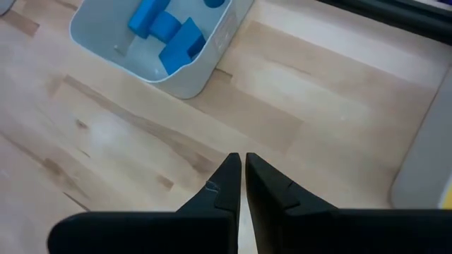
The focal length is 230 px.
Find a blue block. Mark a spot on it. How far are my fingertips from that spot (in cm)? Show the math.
Where the fingertips would meet: pixel (247, 165), depth ≈ 10.9 cm
Blue block: pixel (165, 25), depth ≈ 28.4 cm
Forward = object depth − fingertip depth = 28.4 − 10.9 = 17.5 cm
Right of the fingertips ≈ -8.4 cm
Down from the fingertips ≈ -14.3 cm
Distance = √(forward² + right² + down²) = √(17.5² + (-8.4)² + (-14.3)²) = 24.1 cm
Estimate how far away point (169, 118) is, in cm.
28.2
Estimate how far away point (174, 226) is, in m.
0.03
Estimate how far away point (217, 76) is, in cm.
28.0
